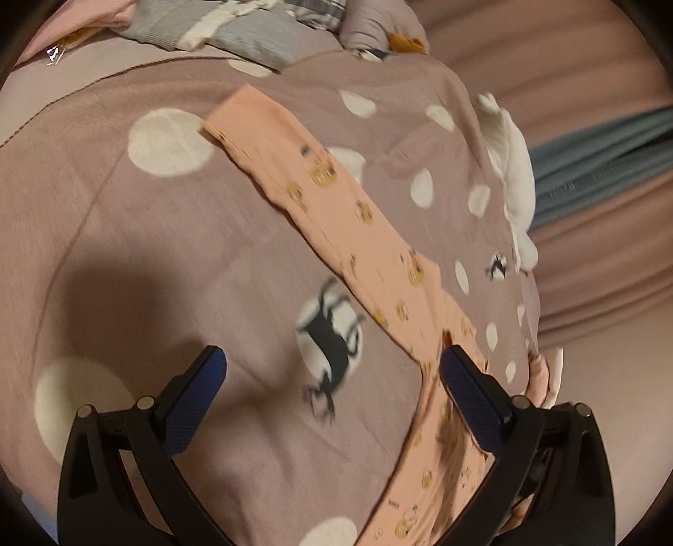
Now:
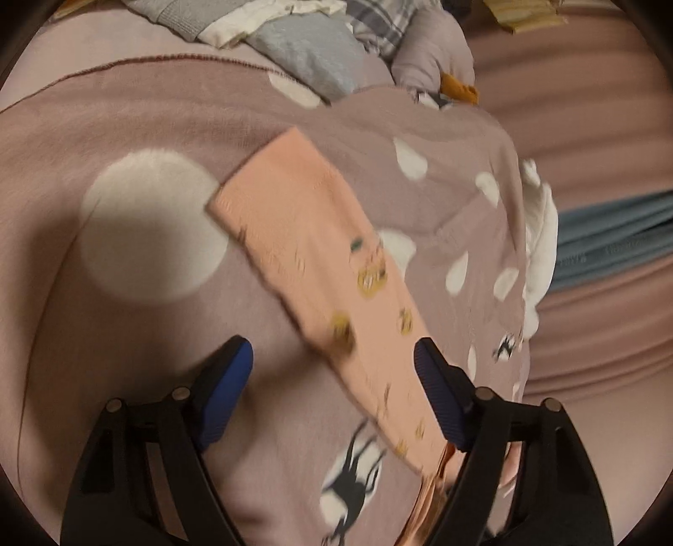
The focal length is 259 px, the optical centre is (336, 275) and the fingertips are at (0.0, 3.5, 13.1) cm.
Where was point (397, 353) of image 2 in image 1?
[361, 234]
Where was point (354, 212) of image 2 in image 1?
[299, 130]
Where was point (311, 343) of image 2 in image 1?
[274, 202]
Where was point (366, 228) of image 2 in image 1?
[311, 139]
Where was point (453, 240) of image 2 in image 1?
[407, 157]
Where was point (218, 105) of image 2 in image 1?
[199, 81]
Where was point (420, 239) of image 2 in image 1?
[370, 155]
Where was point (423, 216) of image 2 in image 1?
[373, 141]
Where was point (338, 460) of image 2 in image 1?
[310, 304]
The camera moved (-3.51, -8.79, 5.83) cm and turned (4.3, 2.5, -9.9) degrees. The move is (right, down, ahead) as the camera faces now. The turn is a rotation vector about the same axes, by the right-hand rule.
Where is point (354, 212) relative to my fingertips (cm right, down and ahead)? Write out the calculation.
Match in image 1: (299, 130)
Lens distortion: too large to triangulate
Depth ≈ 17.8 cm
Right of the camera = (x - centre x) · depth / focal length = (354 - 336) · 17.8 / 259 = 1.2 cm
Down from the camera = (y - centre y) · depth / focal length = (212 - 275) · 17.8 / 259 = -4.3 cm
From the fingertips = (right, down, depth) - fingertips = (1.2, -4.3, 17.8) - (0.0, 3.5, 13.1) = (1.2, -7.8, 4.7) cm
Is that point where the fingertips would close? no
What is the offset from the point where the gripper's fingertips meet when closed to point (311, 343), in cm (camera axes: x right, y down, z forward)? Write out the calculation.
Match in image 1: (274, 202)
Lens distortion: small
Corrected for the turn = (274, 202) rotated by (-4.3, -2.5, 9.9) degrees = (275, 211)
Parallax in y = 211 - 343 = -132 px
Pixels from centre = 211 - 275 = -64 px
Depth = (focal length · move down - pixels from centre · move ahead) / parallax = (259 · (-8.79) - (-64) · 5.83) / (-132) = (-2276.61 - (-373.12)) / (-132) = -1903.49 / (-132) = 14.4 cm
Right of the camera = (x - centre x) · depth / focal length = (311 - 336) · 14.4 / 259 = -1.4 cm
Down from the camera = (y - centre y) · depth / focal length = (343 - 275) · 14.4 / 259 = 3.8 cm
From the fingertips = (right, down, depth) - fingertips = (-1.4, 3.8, 14.4) - (0.0, 3.5, 13.1) = (-1.4, 0.3, 1.3) cm
Is that point where the fingertips would close? maybe
